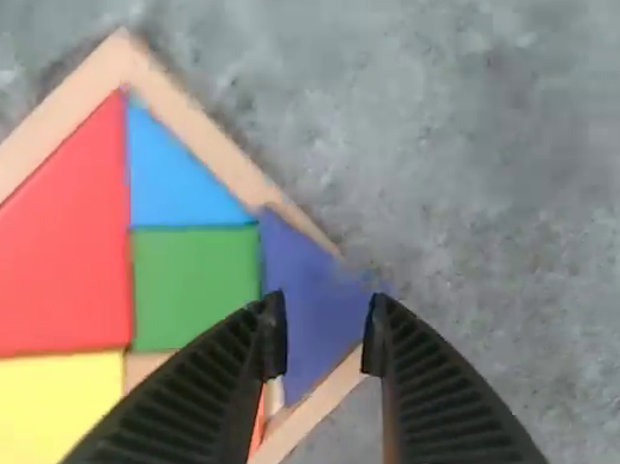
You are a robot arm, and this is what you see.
Q1. The point at (x=303, y=428) to the point at (x=539, y=339), how far? [centimeters] Tell me briefly.
A1. It's about 9.3 centimeters.

Q2. Distance from camera: which is greater, the point at (x=539, y=339) or the green square at (x=193, y=270)? Tell me briefly.
A2. The point at (x=539, y=339) is more distant.

Q3. Guess how far the point at (x=536, y=227) is from the lens. [centimeters] Tell me briefly.
A3. Approximately 19.2 centimeters.

Q4. Of the two, the point at (x=577, y=416) and the point at (x=117, y=77), which one is farther back? Tell me briefly.
A4. I think the point at (x=577, y=416).

Q5. Report the point-to-point distance between the green square at (x=193, y=270) and the point at (x=159, y=416). [centimeters] Tell me briefly.
A5. They're about 7.0 centimeters apart.

Q6. From this vantage point, how far off is the point at (x=205, y=311)? [centimeters] Tell me briefly.
A6. It's 16.1 centimeters away.

